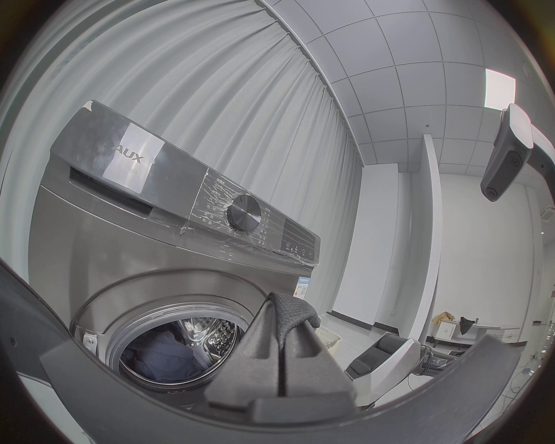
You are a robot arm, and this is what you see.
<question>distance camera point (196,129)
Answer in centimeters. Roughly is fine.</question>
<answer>63 cm</answer>
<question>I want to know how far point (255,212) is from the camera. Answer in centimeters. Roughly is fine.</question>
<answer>25 cm</answer>
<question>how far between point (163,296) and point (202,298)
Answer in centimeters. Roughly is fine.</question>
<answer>6 cm</answer>
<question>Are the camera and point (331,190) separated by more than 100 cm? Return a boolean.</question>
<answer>True</answer>
